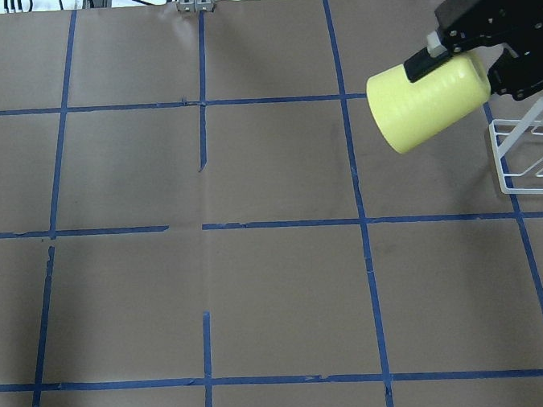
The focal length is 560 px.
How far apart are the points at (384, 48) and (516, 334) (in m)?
0.531
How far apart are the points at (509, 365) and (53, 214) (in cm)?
70.7
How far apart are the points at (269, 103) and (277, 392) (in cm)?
49.2
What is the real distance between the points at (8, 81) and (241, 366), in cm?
66.5
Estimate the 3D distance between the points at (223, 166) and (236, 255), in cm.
16.0
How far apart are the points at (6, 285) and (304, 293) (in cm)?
45.3
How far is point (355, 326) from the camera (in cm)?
80.4
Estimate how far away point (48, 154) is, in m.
0.954
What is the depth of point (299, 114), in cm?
95.5
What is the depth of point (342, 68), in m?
0.994
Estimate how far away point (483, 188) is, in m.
0.884
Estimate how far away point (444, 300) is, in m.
0.815
